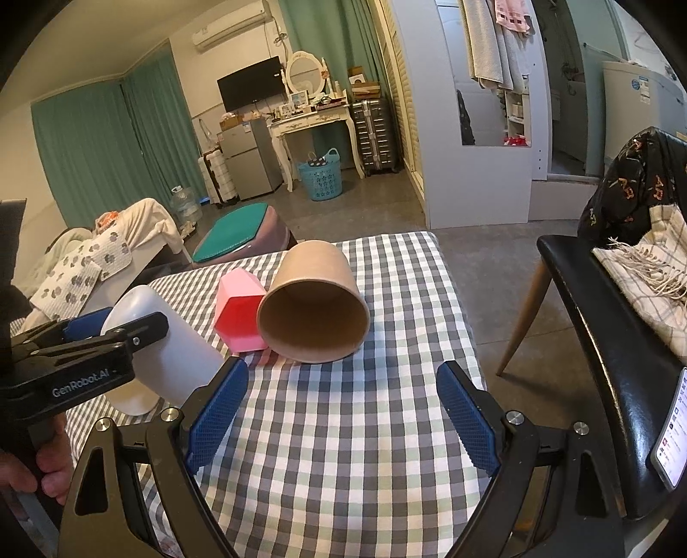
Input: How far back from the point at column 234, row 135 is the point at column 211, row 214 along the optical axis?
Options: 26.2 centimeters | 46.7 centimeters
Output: 46.7 centimeters
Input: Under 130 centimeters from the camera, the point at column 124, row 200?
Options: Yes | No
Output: No
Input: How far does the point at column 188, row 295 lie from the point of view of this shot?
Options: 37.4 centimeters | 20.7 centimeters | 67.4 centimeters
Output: 37.4 centimeters
